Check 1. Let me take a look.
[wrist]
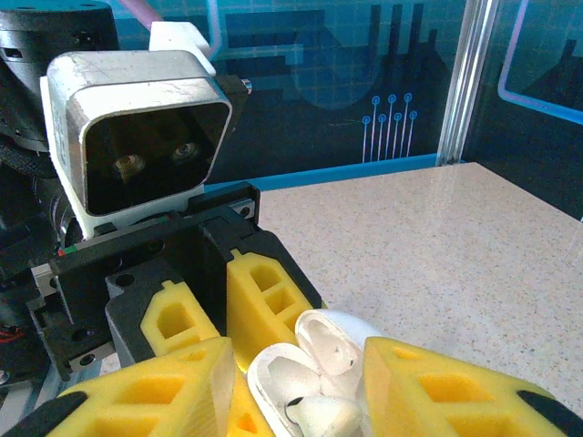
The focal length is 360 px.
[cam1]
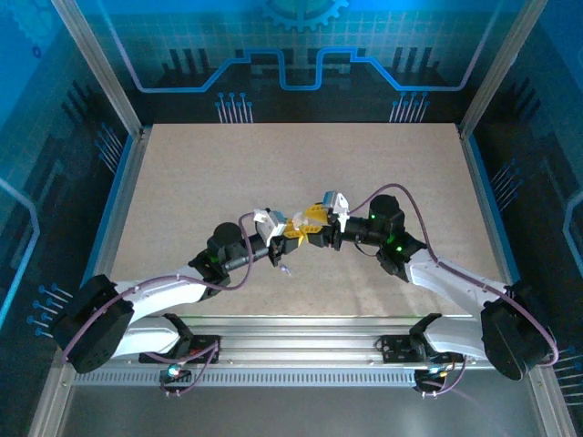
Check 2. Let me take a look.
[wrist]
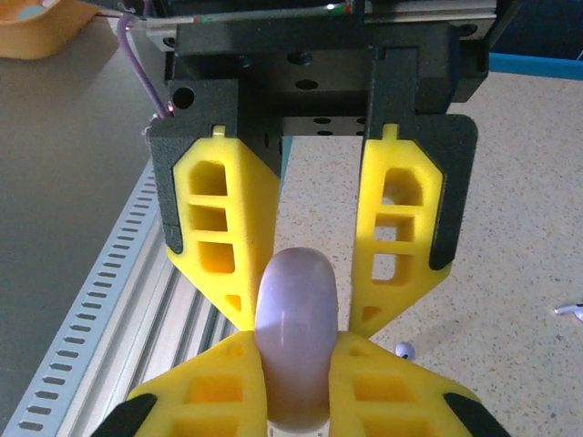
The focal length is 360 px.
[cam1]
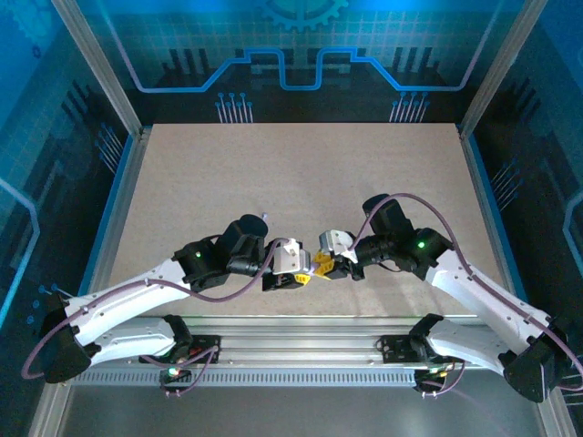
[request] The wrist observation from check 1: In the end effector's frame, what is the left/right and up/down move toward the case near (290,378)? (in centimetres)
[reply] The move is 0.2 cm to the left and 1.5 cm down.
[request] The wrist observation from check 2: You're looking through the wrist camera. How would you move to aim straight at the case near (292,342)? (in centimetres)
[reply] Jog 0.1 cm to the left and 1.4 cm up.
